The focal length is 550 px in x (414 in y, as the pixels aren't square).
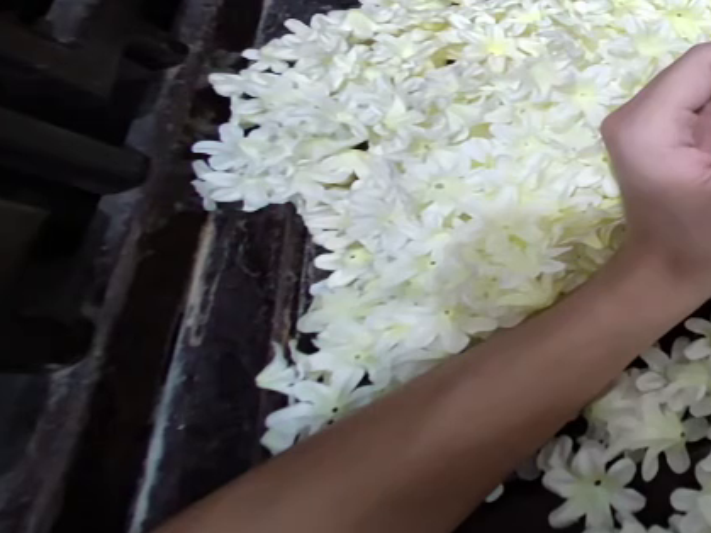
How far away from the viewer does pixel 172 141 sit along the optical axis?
369 millimetres

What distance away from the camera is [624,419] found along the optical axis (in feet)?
0.653

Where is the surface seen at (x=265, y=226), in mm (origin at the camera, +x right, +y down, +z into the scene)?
(-41, -27, 352)

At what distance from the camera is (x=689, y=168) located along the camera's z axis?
15.0 centimetres

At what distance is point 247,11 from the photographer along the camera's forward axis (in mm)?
431

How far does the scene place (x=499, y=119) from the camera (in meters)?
0.237

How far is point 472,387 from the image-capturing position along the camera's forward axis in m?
0.202

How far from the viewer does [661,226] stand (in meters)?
0.165

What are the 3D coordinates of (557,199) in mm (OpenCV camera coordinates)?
(63, -29, 222)

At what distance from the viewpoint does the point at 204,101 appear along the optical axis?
0.390 meters

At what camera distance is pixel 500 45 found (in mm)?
275
